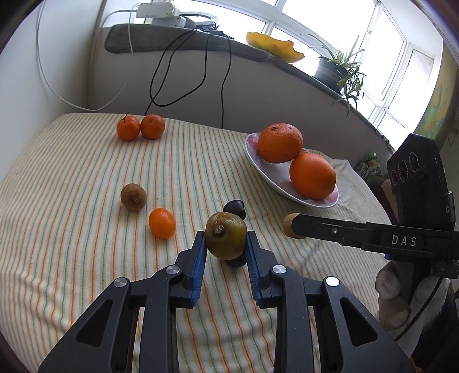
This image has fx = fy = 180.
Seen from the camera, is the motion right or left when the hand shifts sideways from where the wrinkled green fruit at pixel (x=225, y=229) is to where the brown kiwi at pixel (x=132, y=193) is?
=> left
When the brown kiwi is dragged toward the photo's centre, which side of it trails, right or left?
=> left
